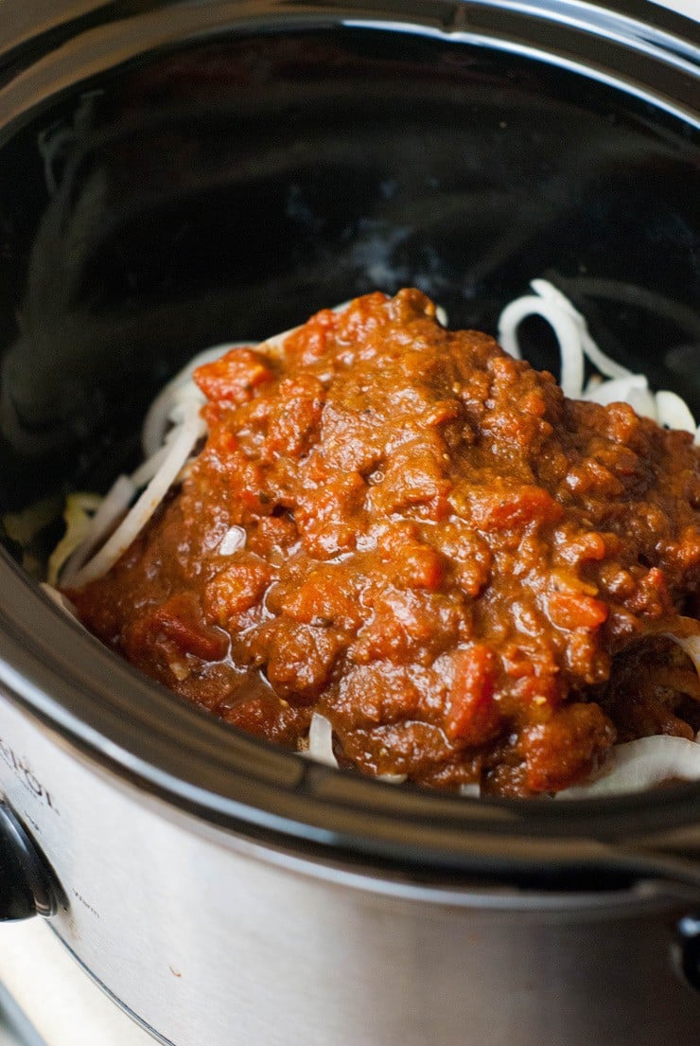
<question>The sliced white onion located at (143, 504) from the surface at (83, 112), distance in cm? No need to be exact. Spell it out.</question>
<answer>Eleven centimetres.</answer>
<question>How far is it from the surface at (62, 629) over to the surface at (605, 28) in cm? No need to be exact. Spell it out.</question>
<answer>Twenty-five centimetres.</answer>
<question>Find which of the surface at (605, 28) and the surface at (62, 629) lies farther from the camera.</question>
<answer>The surface at (605, 28).</answer>
